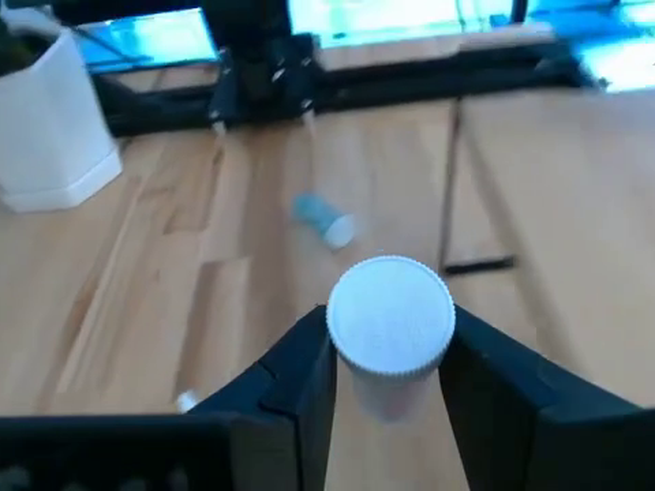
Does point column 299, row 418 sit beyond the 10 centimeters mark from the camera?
No.

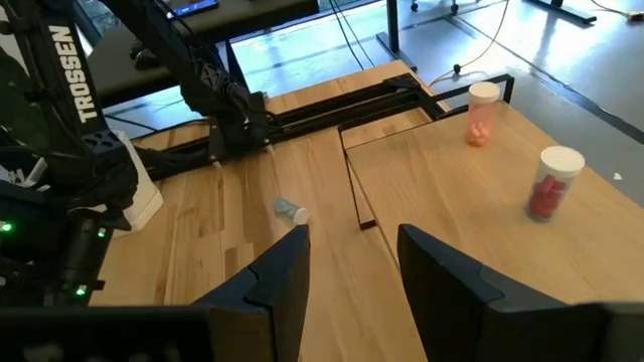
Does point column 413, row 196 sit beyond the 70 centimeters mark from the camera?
No.

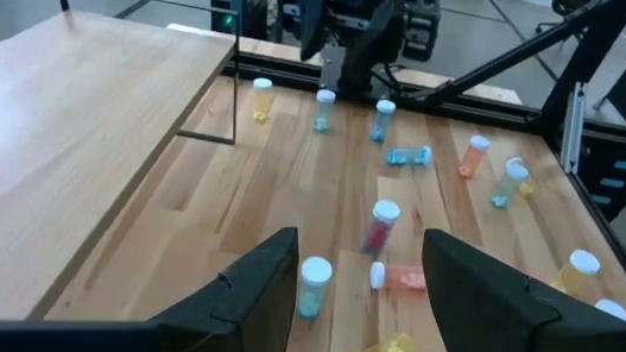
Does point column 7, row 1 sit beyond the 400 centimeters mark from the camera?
No.

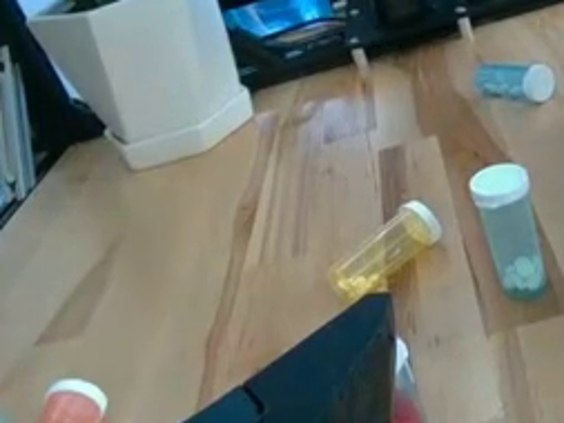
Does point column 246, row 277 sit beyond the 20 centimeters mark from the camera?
Yes.

